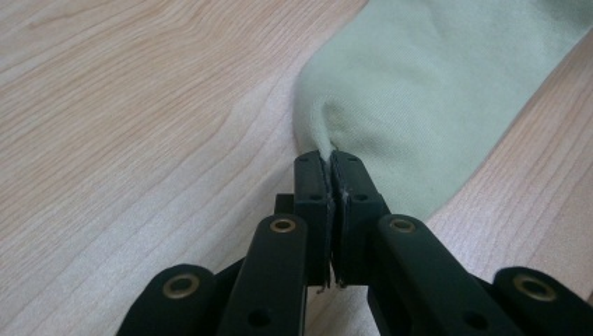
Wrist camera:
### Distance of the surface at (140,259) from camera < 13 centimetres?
yes

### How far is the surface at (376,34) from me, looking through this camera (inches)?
Estimated at 4.9 inches.

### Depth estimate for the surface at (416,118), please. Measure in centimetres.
Approximately 10.4 centimetres.

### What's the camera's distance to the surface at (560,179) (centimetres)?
I'd say 11.8 centimetres.

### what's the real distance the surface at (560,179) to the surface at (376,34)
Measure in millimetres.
~92 millimetres

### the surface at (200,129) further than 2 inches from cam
yes

